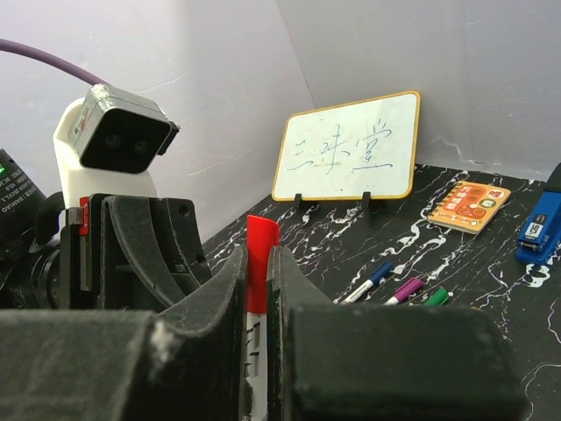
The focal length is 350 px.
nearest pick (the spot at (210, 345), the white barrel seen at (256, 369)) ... spot at (210, 345)
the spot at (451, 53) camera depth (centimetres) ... 54.2
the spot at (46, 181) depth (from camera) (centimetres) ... 61.1
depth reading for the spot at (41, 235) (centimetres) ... 21.8
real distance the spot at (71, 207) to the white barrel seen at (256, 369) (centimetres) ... 12.6
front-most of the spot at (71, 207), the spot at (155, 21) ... spot at (71, 207)
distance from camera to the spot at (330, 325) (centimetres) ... 3.3
